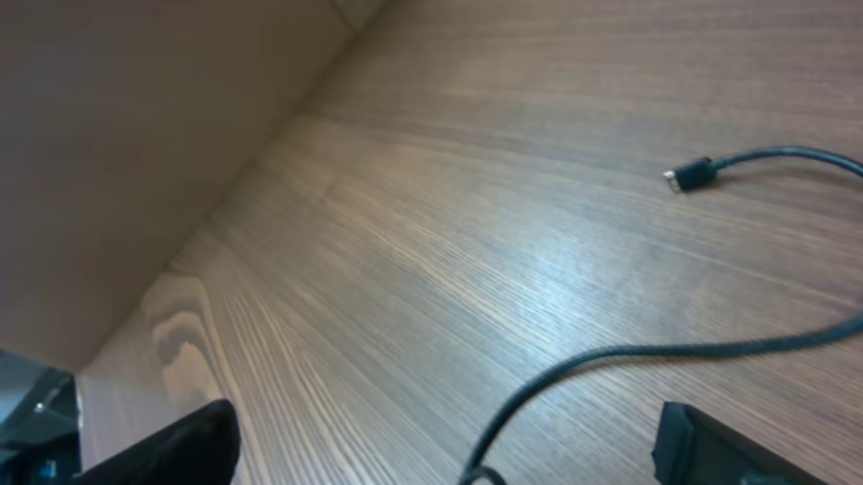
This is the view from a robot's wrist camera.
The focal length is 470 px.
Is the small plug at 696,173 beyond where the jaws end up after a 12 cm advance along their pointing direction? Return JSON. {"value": true}
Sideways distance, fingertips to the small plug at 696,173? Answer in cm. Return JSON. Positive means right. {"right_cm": 15.1}
